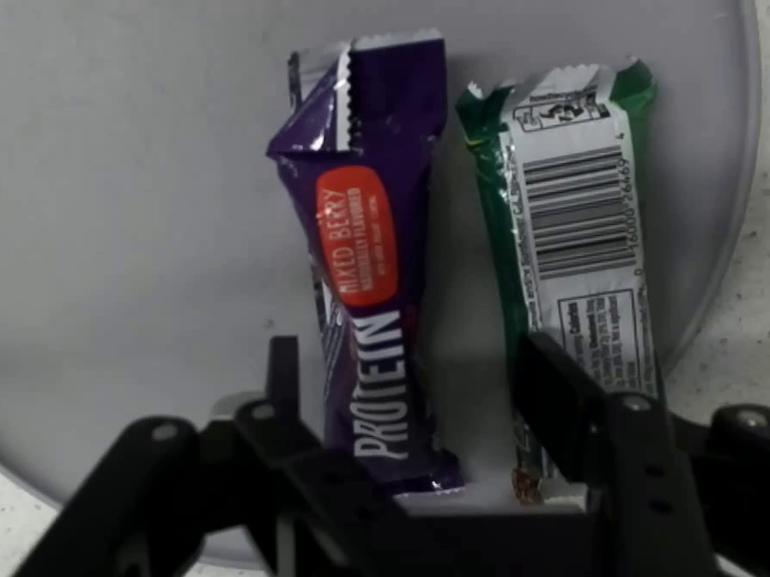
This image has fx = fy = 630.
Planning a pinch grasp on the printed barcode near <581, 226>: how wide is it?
About 2.4 centimetres
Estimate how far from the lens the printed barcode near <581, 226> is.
About 16.7 centimetres
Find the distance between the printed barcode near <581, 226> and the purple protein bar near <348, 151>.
About 6.6 centimetres
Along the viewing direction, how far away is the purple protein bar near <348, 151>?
About 15.5 centimetres
